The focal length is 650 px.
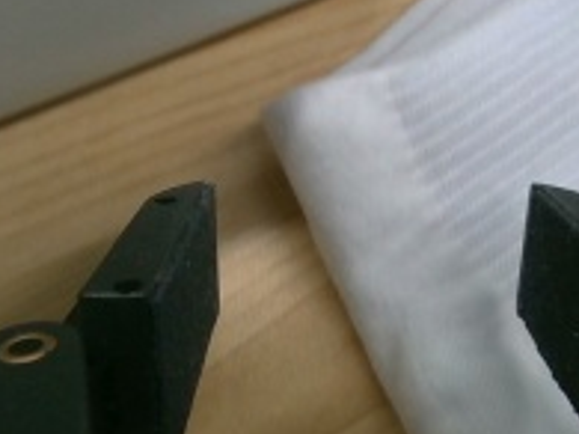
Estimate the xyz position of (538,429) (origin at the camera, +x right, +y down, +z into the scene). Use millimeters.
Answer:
(58, 49, 149)

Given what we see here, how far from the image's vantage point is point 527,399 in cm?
15.1

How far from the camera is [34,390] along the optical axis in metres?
0.063

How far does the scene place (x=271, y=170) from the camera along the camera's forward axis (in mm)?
181

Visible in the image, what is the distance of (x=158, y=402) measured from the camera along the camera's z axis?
0.076m

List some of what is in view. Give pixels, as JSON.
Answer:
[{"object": "sock", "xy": [571, 108]}]

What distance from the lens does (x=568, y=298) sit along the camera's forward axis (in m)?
0.090

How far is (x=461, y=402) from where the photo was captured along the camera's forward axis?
15.4 centimetres

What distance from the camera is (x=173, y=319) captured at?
0.080 m

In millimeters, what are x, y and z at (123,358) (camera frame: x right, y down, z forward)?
(-19, 16, 75)

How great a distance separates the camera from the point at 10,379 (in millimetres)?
64
